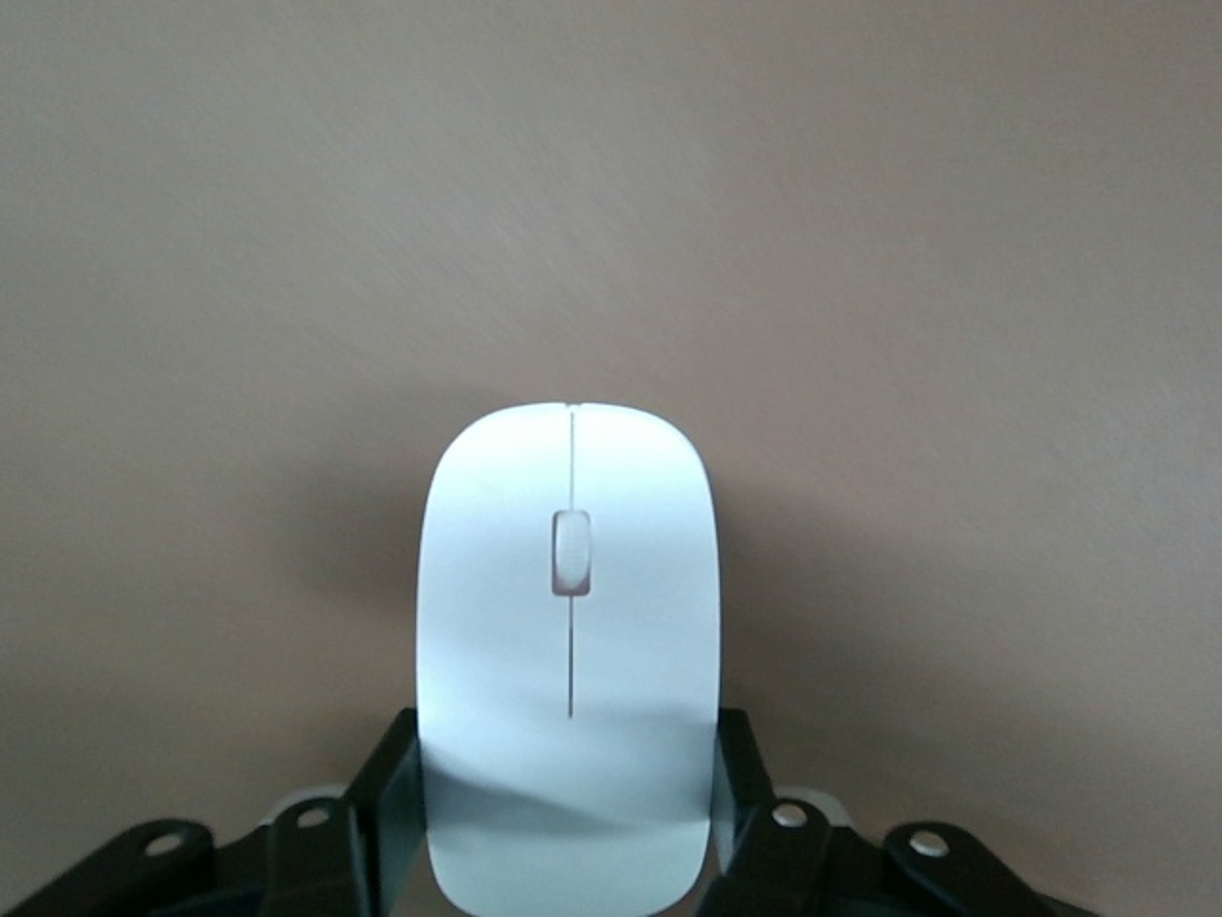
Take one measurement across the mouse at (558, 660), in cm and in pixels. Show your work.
Real size ≈ 5.4 cm
Opposite edges: (417, 660), (718, 660)
Size in pixels = 718 - 417 = 301 px
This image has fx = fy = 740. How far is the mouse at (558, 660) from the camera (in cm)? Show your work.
Depth = focal length · real size / size in pixels = 740 · 5.4 / 301 = 13.3 cm
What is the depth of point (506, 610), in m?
0.131
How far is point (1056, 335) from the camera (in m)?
0.192
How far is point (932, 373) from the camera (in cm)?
19.1
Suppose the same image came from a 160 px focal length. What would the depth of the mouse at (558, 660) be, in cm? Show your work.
Depth = focal length · real size / size in pixels = 160 · 5.4 / 301 = 2.9 cm
